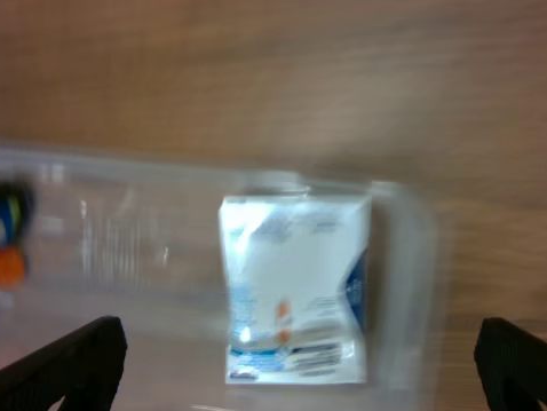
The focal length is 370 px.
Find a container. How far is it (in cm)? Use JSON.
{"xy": [121, 246], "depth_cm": 26.8}
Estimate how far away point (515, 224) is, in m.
0.237
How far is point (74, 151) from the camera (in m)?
0.265
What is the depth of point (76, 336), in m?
0.080
